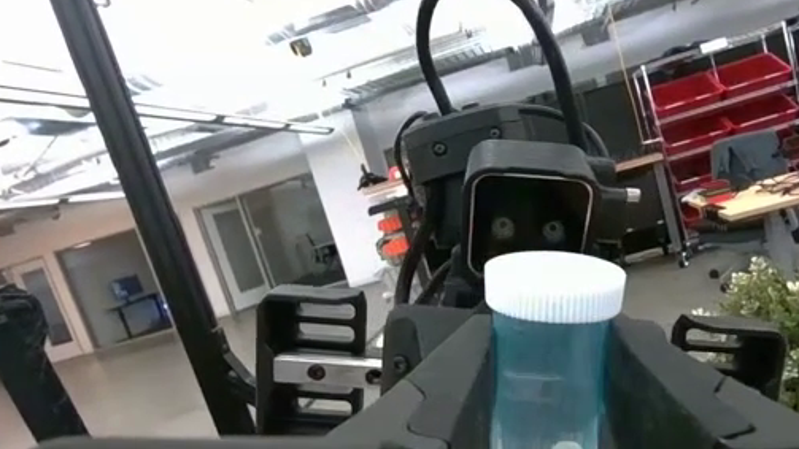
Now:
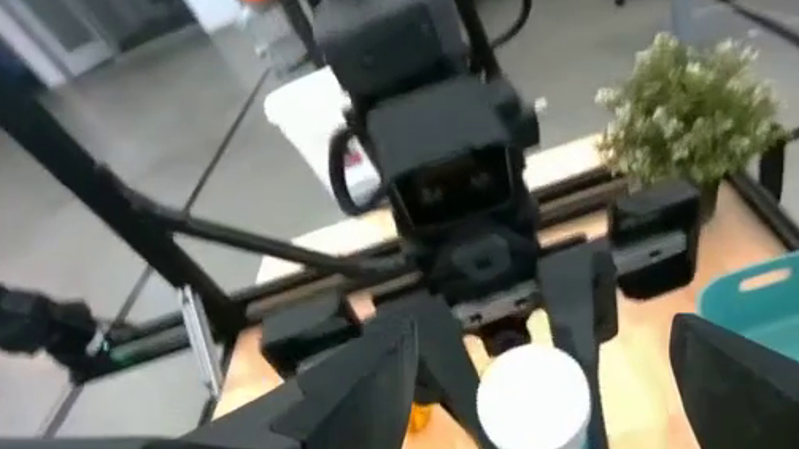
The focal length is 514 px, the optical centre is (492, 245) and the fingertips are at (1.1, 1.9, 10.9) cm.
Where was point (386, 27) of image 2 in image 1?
[466, 120]
